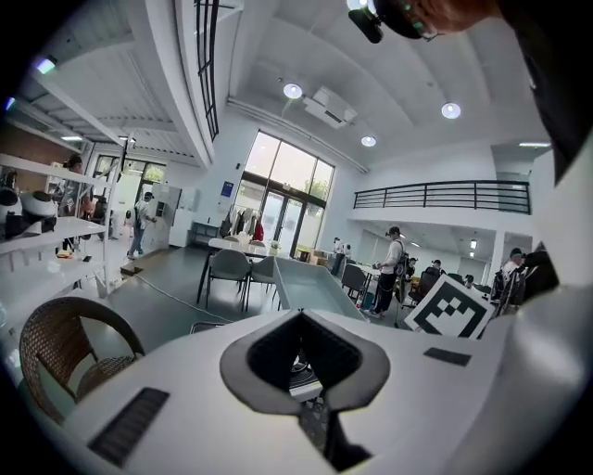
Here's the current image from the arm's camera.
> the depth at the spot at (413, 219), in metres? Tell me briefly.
Roughly 3.59 m from the viewpoint.
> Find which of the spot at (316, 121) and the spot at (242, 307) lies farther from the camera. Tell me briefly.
The spot at (316, 121), it's more distant.
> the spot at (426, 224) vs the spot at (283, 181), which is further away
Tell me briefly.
I think the spot at (283, 181).
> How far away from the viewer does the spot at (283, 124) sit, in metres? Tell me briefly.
It's 4.09 m away.
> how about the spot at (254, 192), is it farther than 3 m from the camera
yes
